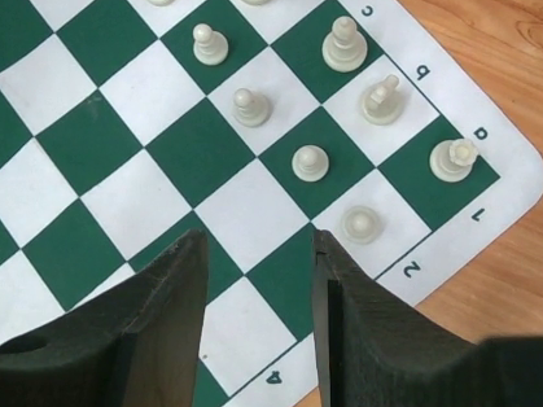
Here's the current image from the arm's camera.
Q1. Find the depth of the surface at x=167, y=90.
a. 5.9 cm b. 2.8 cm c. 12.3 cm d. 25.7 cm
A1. d

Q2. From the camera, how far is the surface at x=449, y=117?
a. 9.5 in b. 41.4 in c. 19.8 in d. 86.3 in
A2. a

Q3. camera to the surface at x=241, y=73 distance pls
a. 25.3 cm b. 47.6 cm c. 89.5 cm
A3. a

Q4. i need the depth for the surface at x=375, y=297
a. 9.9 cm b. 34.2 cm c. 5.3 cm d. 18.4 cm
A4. a

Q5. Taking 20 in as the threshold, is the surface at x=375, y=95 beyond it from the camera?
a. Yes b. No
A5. b

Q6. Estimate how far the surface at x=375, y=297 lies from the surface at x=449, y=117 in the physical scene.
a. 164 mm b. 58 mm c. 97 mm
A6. a

